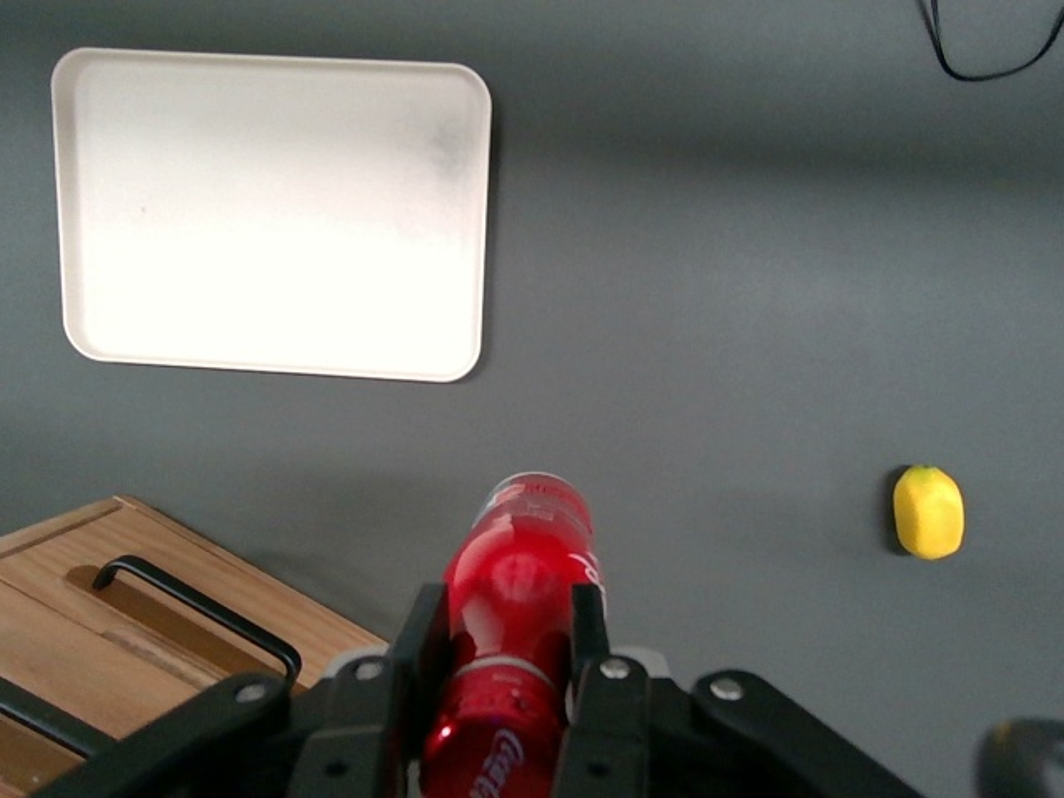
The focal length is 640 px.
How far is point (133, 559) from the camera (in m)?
0.478
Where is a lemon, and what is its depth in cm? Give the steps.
Location: (928, 506)
Opposite edges: (928, 466), (928, 559)
Size in pixels = 559 − 466 = 93 px
True size ≈ 7.9 cm
Depth = focal length × true size ÷ size in pixels = 640 × 7.9 ÷ 93 = 54.4 cm
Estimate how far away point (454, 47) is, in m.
0.537
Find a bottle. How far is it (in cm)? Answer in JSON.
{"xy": [492, 740], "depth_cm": 11.4}
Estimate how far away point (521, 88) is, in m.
0.540
